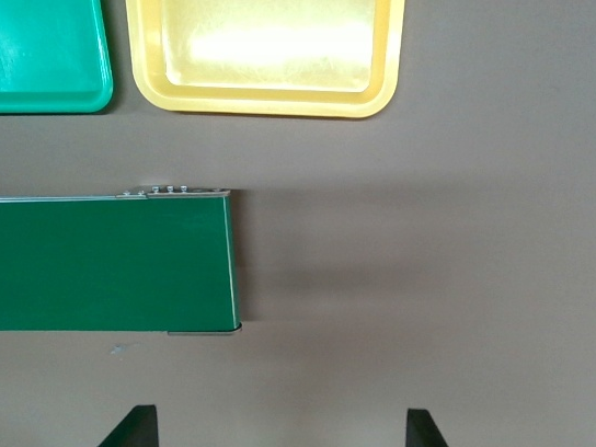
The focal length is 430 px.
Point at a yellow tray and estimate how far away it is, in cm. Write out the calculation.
Pixel: (266, 55)
Edge pixels: (132, 59), (399, 59)
Span in pixels = 399 - 132 = 267 px
Actual span ≈ 26.6 cm
Distance from the camera = focal length · actual span / span in pixels = 430 · 26.6 / 267 = 42.8 cm
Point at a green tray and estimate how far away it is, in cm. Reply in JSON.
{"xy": [26, 55], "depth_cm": 44.4}
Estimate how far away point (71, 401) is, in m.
0.600
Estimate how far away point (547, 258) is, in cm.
50.4
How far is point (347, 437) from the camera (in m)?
0.606
